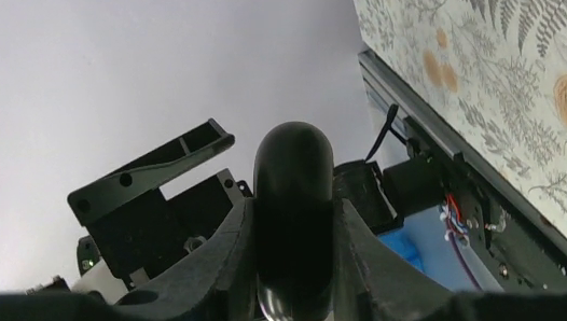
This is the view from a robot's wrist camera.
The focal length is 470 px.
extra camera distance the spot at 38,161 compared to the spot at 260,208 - 25 inches
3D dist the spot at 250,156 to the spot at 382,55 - 13 inches
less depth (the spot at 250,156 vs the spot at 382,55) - The spot at 382,55
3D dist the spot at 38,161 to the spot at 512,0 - 29 inches
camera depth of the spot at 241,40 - 29 inches
